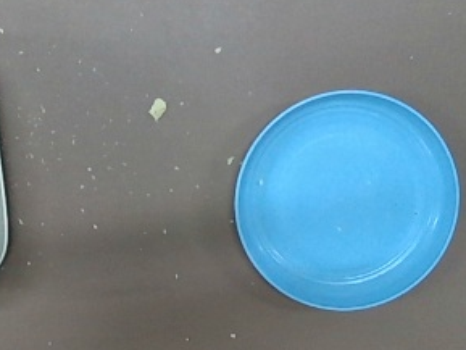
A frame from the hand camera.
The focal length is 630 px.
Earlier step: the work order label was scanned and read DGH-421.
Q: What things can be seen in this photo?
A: A blue plate, pale crumbs including one larger piece, and part of a dark object with a light rim at the left edge are visible on a grey-brown surface.
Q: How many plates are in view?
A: There is one plate in view.
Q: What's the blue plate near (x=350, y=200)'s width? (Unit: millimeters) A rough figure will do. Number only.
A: 200
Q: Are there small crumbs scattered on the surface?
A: Yes, small pale crumbs are scattered across the surface.
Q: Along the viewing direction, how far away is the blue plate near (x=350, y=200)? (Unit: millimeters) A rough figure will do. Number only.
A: 568
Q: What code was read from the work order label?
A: DGH-421
